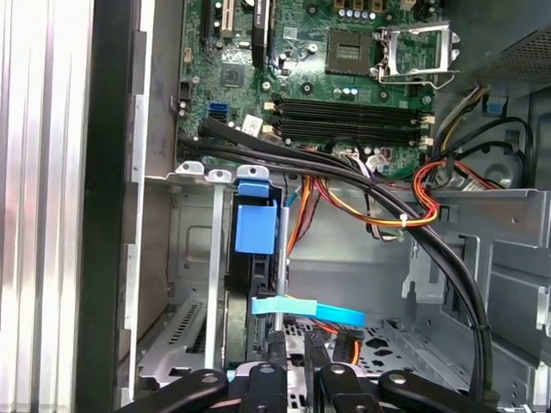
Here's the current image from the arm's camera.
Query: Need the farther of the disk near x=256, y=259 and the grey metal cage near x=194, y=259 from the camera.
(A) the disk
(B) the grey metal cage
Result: (B)
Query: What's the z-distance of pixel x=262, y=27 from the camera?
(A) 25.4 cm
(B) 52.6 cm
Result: (A)
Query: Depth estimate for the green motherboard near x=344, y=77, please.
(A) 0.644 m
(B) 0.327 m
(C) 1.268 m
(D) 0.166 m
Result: (B)
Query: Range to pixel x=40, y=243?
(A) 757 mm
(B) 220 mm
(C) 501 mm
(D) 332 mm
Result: (D)
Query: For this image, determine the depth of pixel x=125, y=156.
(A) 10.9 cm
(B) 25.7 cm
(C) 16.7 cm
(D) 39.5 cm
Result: (C)
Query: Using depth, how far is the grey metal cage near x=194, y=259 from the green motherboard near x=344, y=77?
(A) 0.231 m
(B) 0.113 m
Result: (A)
